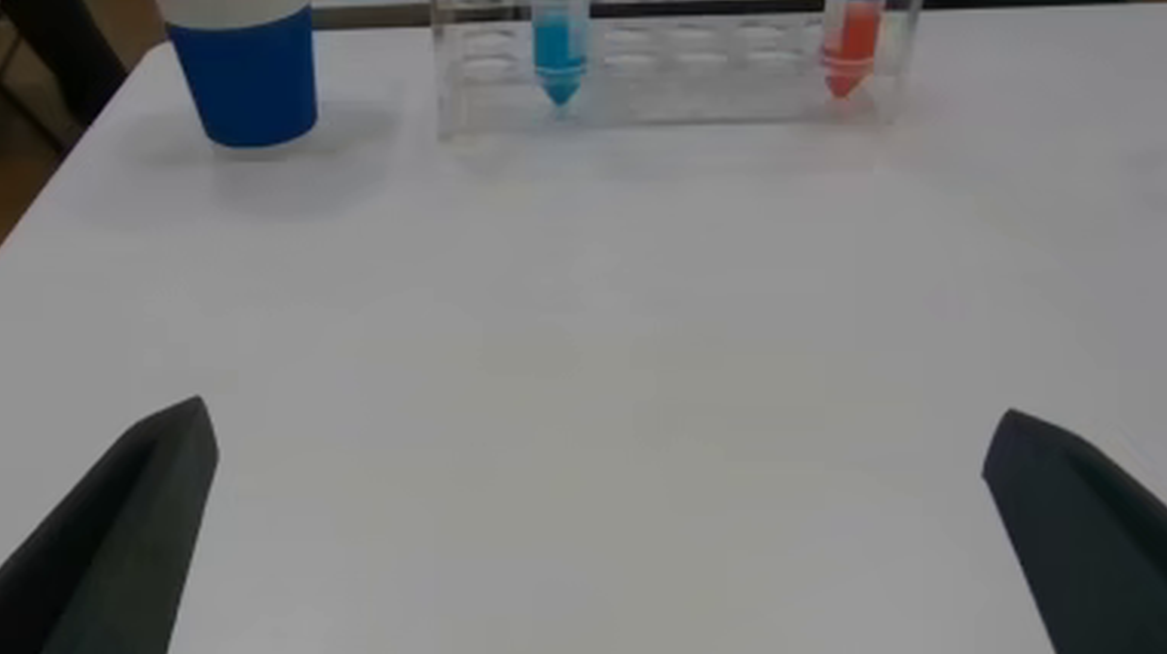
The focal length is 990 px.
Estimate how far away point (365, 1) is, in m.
1.996
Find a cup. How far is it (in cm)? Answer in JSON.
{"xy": [248, 77], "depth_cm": 46.8}
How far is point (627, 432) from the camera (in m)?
0.342
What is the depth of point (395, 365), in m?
0.373
